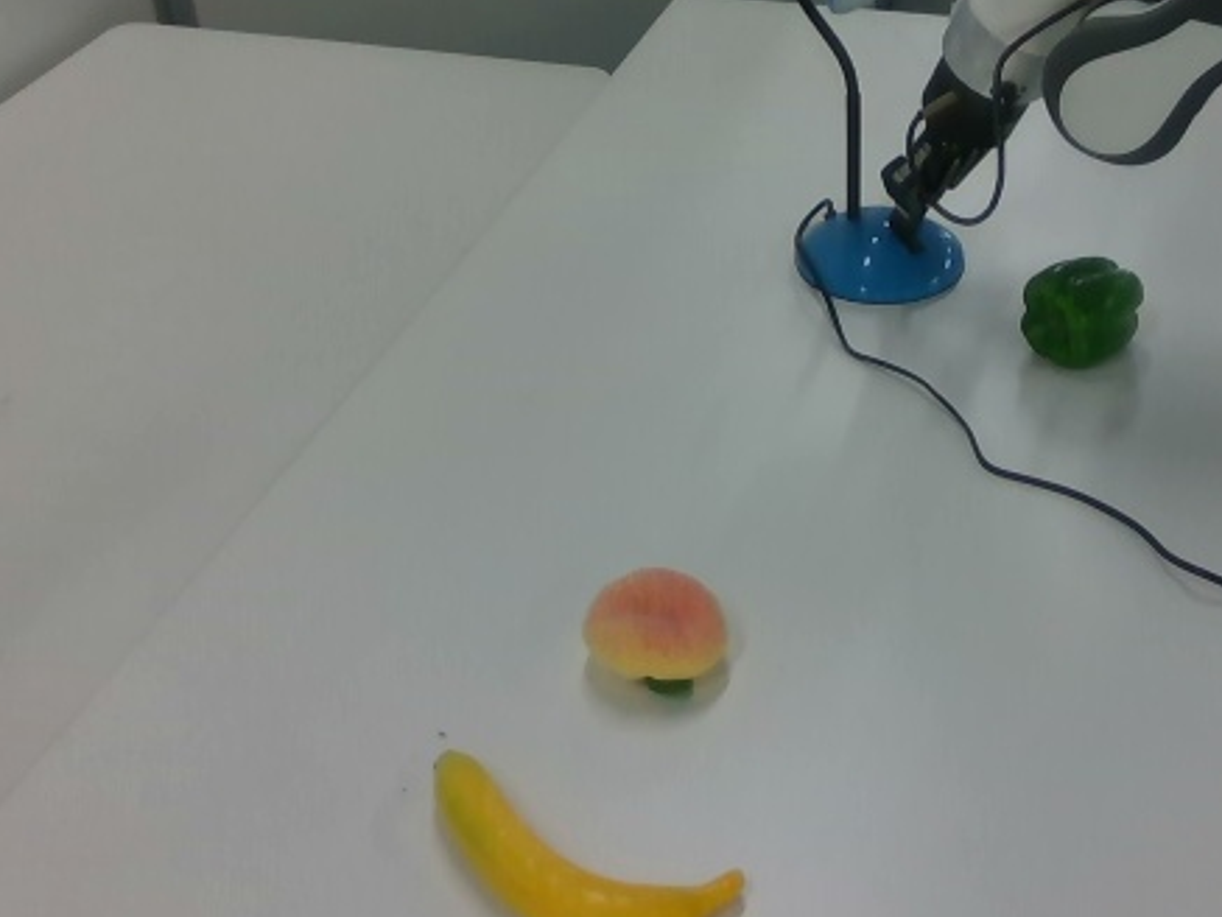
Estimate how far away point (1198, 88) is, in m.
1.05
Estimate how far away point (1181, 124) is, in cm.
107.7
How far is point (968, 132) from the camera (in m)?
1.25
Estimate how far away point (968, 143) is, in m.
1.26
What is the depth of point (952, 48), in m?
1.22
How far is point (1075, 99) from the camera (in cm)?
108.5
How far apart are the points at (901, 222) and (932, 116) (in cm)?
12.1
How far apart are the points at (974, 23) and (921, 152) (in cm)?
12.1
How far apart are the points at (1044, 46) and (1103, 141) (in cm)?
12.1
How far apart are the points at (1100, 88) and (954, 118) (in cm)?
19.1
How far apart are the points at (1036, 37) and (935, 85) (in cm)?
10.0
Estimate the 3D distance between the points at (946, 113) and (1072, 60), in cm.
17.9
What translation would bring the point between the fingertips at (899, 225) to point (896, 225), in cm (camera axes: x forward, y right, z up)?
-1.6, -0.4, -0.2
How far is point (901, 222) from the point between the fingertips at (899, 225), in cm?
2.3
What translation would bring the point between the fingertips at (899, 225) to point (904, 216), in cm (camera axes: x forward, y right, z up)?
-2.8, 0.1, 0.3
